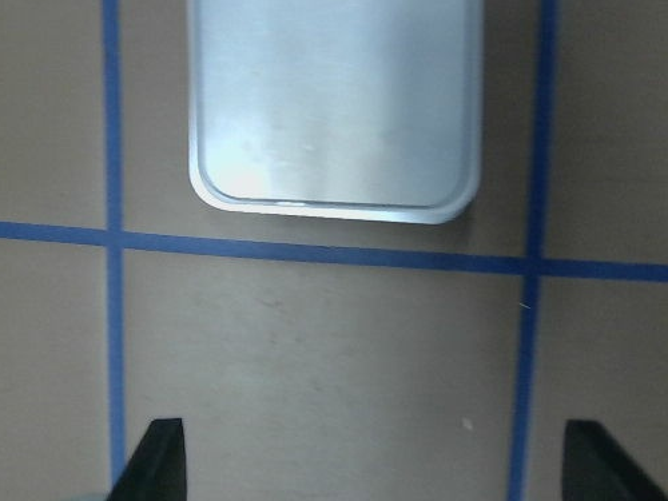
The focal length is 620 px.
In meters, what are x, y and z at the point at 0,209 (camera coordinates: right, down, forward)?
(-0.194, -0.024, 0.353)

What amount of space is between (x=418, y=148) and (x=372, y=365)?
0.428ft

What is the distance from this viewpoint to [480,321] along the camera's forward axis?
0.36 m

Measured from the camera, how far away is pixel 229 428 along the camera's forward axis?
14.61 inches

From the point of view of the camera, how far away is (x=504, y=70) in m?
0.34

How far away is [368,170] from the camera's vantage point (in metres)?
0.32

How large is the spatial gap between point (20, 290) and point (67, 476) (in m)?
0.12

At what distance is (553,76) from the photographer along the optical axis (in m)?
0.34

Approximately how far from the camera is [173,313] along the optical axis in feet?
1.19

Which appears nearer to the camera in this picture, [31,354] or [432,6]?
[432,6]

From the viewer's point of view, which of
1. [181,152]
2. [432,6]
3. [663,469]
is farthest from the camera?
[663,469]

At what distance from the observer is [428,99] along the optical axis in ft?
1.02

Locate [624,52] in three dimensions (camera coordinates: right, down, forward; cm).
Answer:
(15.6, -10.7, 33.7)

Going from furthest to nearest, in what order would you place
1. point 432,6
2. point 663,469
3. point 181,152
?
point 663,469 > point 181,152 > point 432,6

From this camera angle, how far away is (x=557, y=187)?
34.9 cm

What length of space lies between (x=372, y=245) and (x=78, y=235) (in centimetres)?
17.1

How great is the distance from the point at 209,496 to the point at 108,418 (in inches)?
3.03

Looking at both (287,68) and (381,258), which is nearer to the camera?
(287,68)

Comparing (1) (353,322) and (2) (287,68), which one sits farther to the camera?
(1) (353,322)

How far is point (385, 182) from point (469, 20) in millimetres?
89

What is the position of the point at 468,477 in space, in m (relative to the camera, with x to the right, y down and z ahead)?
(0.079, 0.135, 0.374)

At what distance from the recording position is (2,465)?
0.38 meters
